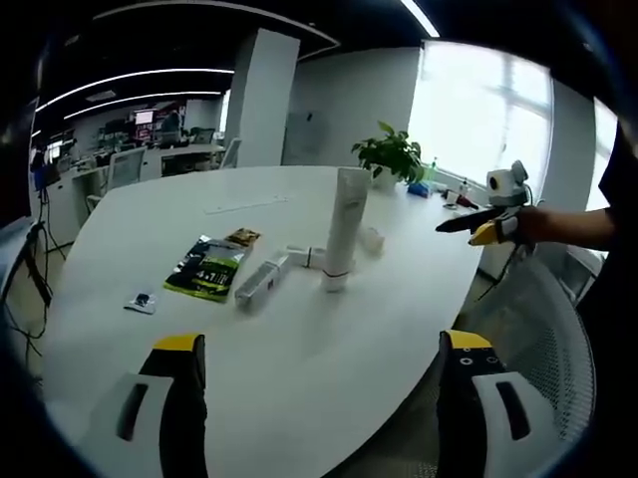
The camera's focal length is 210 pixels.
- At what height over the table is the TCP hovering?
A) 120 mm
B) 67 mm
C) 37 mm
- A) 120 mm
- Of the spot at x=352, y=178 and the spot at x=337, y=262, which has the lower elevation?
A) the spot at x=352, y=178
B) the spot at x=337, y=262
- B) the spot at x=337, y=262
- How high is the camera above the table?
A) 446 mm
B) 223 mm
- B) 223 mm
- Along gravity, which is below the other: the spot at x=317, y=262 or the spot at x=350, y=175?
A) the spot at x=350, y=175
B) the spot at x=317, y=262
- B) the spot at x=317, y=262
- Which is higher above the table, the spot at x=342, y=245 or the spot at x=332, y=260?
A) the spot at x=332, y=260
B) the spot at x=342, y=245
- B) the spot at x=342, y=245
